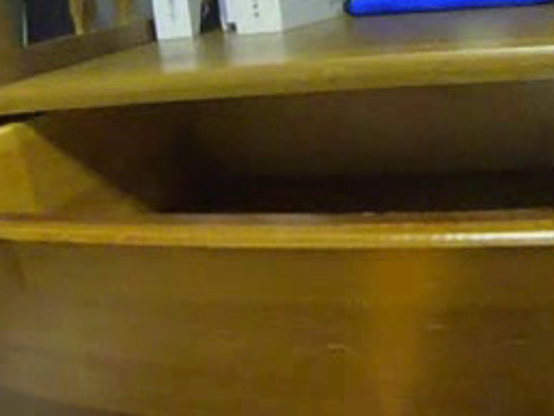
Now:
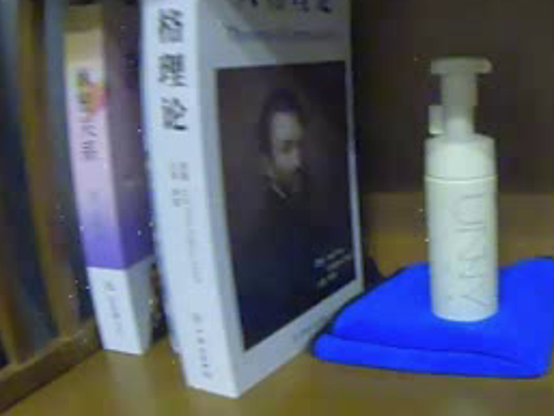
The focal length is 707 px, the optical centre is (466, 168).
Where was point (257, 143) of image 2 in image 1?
out of view
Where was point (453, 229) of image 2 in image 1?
out of view
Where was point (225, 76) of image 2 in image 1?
out of view
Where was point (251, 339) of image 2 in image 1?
out of view
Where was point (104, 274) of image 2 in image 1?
out of view
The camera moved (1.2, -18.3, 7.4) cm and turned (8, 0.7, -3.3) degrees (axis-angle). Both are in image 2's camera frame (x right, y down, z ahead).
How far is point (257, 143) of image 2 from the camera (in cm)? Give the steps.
In image 1: out of view, so can't triangulate
Depth ≈ 36.8 cm
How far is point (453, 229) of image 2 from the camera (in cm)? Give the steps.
In image 1: out of view, so can't triangulate
Depth ≈ 42.3 cm
